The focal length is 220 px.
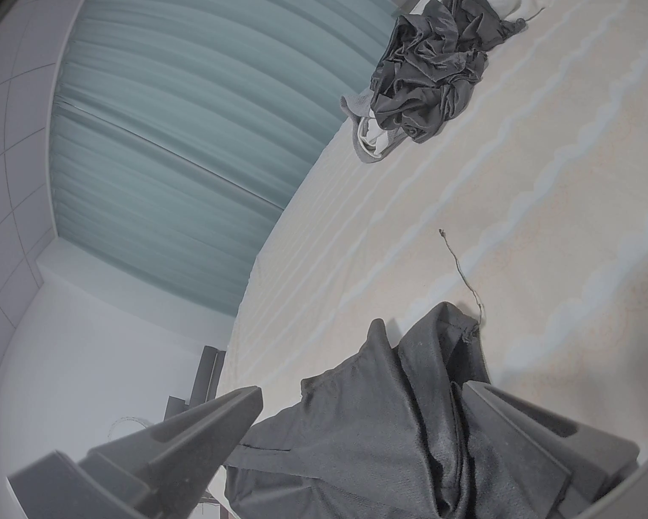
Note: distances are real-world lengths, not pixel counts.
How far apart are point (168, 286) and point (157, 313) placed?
0.34 meters

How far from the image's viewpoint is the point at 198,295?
2.41 metres

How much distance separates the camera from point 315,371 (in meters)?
0.26

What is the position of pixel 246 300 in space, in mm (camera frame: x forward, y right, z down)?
(1149, -413, 213)

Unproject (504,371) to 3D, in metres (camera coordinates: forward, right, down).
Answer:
(0.087, 0.098, 0.061)

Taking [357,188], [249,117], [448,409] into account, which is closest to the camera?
[448,409]

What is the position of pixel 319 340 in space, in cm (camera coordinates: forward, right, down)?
(28.7, -0.7, 10.9)

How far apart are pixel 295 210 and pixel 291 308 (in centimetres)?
65.1

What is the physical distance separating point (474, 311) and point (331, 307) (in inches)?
7.81

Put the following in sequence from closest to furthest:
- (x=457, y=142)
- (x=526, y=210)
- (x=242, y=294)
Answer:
(x=526, y=210), (x=457, y=142), (x=242, y=294)

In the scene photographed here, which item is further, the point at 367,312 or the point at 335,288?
the point at 335,288

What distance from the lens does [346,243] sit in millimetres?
348

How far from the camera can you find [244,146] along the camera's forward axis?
4.768 ft

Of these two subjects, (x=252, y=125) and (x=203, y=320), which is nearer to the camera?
(x=252, y=125)

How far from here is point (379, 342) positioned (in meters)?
0.17

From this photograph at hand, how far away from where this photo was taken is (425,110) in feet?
0.80

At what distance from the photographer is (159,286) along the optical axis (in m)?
2.28

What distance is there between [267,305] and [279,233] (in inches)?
21.53

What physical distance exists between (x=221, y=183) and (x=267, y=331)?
1474 millimetres

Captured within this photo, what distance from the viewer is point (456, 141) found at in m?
0.21

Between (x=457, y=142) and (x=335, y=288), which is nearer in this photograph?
(x=457, y=142)

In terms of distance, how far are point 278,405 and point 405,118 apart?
46.3cm

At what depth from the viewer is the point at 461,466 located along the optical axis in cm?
6.9
